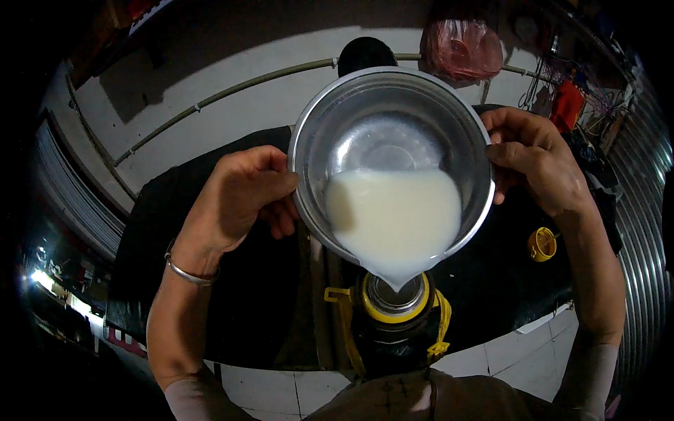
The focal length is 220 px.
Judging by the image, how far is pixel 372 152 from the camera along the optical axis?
8.96 inches

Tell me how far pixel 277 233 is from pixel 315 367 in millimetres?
269

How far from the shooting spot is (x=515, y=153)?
12.8 centimetres

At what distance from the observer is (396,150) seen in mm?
225

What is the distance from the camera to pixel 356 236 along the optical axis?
19.4 cm

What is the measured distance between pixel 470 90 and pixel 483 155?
846 mm

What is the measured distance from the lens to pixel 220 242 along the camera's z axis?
0.461ft

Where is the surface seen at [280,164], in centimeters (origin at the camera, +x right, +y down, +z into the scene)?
(-6.2, -5.1, 18.0)

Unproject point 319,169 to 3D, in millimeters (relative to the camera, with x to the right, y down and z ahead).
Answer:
(-32, -53, 214)

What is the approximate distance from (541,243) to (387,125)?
1.295 feet

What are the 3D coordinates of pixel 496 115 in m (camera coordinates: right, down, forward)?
(0.129, -0.094, 0.143)

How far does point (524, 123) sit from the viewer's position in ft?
0.41

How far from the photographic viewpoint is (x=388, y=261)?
180 mm

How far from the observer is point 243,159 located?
6.08 inches

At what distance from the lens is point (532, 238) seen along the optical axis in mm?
322

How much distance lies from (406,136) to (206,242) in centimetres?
22.0

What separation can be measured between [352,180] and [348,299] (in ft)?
0.44
